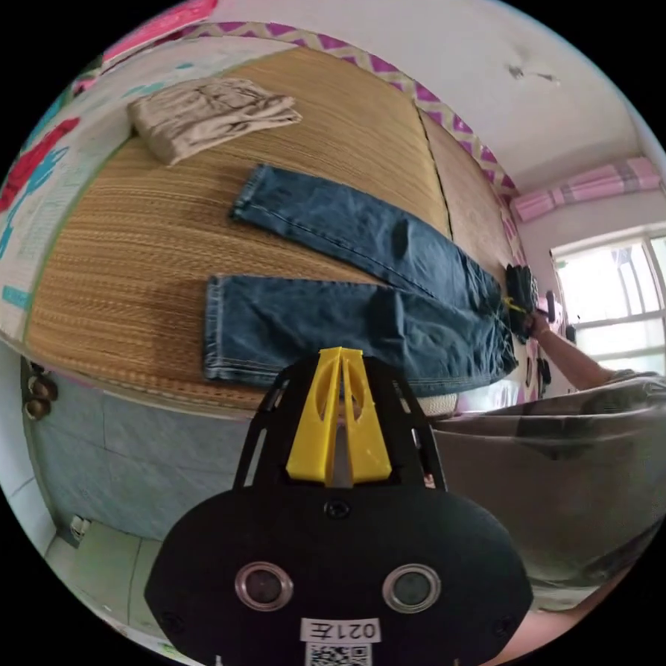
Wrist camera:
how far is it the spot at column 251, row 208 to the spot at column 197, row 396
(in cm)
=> 33.9 cm
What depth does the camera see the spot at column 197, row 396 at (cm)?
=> 27.6 cm
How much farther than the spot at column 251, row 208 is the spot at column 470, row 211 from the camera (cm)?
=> 59.3 cm
